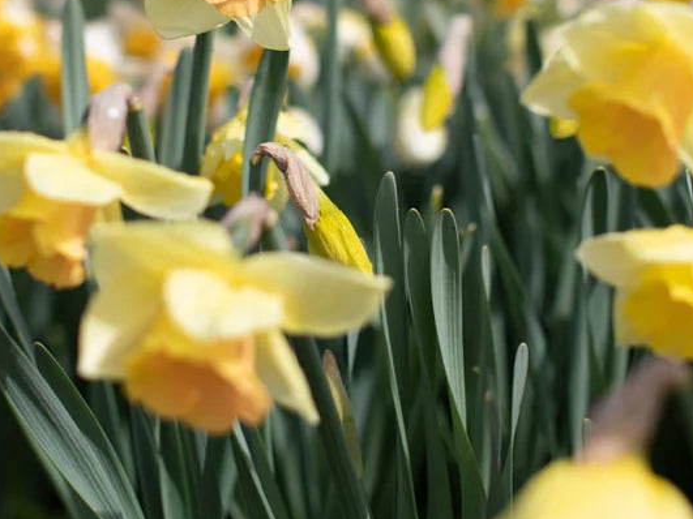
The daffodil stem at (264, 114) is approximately 1 cm in width.
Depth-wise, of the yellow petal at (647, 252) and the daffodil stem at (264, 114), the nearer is the yellow petal.
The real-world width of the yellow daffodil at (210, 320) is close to 7 cm.
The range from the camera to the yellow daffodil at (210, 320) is 46 cm.
